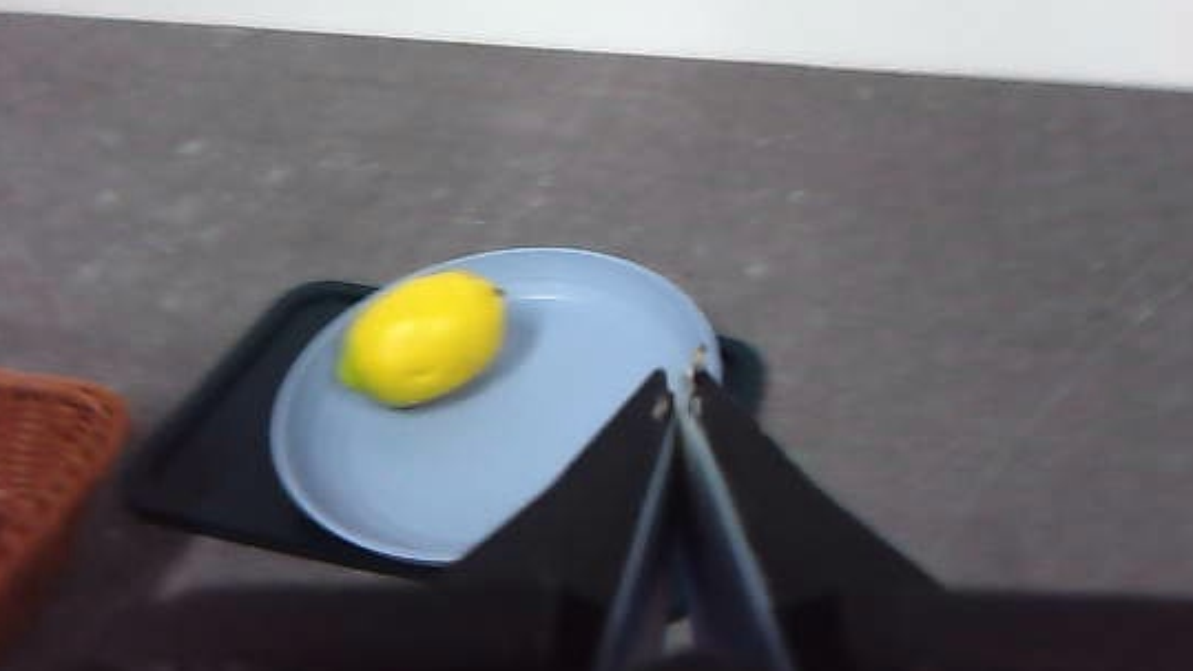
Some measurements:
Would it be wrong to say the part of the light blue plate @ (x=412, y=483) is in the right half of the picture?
Yes.
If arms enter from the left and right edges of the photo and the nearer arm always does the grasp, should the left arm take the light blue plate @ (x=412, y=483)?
Yes.
